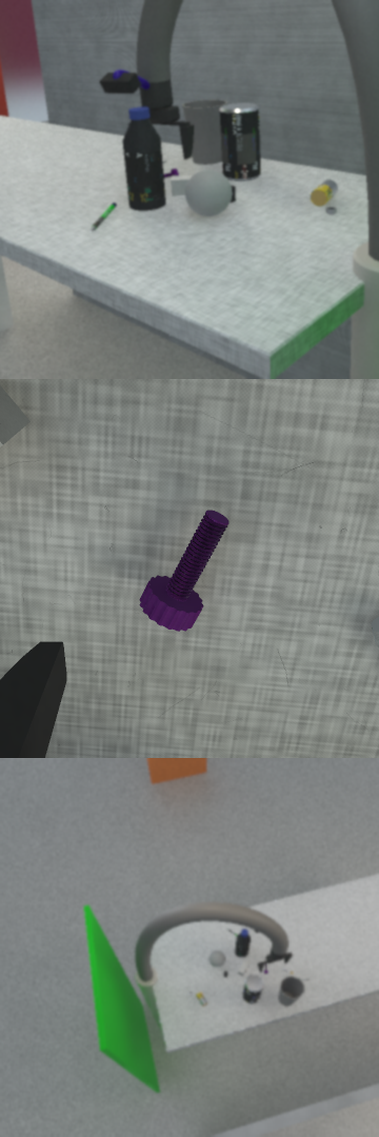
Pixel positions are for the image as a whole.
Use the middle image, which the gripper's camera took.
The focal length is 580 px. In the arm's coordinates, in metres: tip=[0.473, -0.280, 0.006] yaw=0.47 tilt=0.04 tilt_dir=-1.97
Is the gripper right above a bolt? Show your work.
Bolt: pixel (176, 593)
Going straight down, the gripper lands at: (240, 591)
Error right in the image ≈ -0.020 m
Error up in the image ≈ 0.007 m
Image right, in the arm's axes = (cos(yaw), sin(yaw)) = (cos(0.47), sin(0.47)) = (0.892, 0.453)
Image up, in the arm's axes = (-sin(yaw), cos(yaw)) = (-0.453, 0.892)
Move = error right × image right + error up × image up = -0.020 × (0.892, 0.453) + 0.007 × (-0.453, 0.892) = (-0.021, -0.003) m
New position = tip + move = (0.473, -0.280) + (-0.021, -0.003) = (0.452, -0.283) m
Length of the move = √((-0.021)² + (-0.003)²) = 0.021 m
Lined up (within 0.02 m)? 0.021 ≥ 0.02, so no
